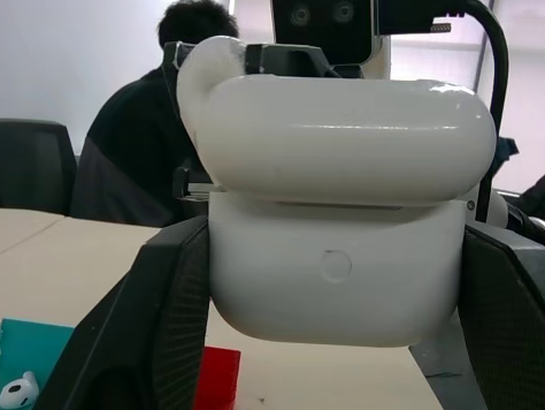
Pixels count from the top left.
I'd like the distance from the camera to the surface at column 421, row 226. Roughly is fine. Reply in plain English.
About 0.08 m.
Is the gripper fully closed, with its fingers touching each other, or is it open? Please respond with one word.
Open
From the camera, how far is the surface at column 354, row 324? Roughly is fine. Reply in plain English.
Somewhere near 0.08 m.
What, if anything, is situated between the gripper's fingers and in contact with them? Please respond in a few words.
A glossy white earbud case
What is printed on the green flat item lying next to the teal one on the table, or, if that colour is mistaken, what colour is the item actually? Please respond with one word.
Red
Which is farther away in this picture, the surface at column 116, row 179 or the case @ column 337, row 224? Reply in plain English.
Probably the surface at column 116, row 179.
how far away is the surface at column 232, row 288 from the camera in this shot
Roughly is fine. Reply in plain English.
Around 0.09 m.
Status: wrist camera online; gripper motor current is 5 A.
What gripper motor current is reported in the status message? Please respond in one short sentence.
The reported gripper motor current is 5 A.
